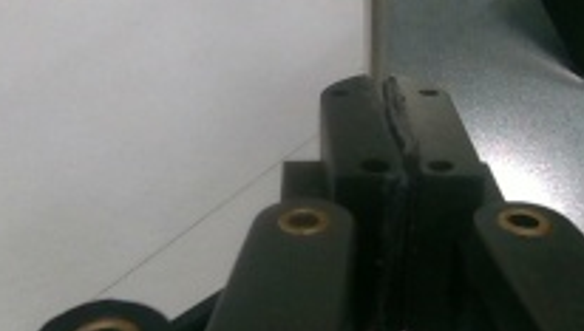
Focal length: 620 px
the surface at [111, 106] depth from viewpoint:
0.253 m
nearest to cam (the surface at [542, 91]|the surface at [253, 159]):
The surface at [542, 91]
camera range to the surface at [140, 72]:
0.267 m
